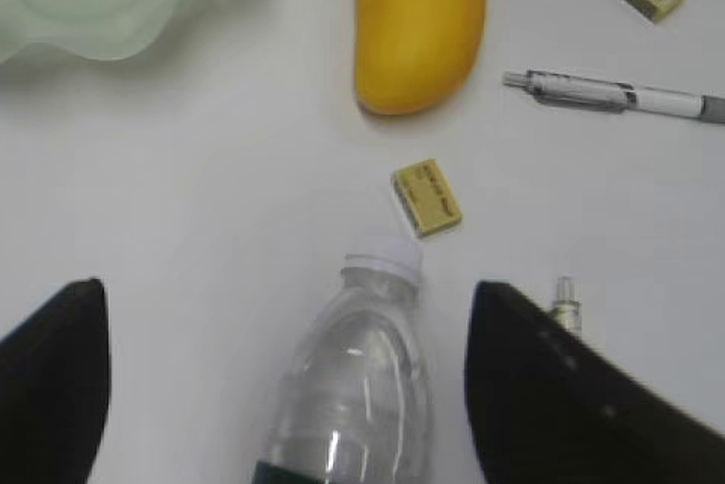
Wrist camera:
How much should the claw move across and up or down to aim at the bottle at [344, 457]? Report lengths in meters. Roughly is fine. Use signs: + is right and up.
+0.02, -0.12

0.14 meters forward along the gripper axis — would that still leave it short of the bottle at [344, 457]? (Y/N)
N

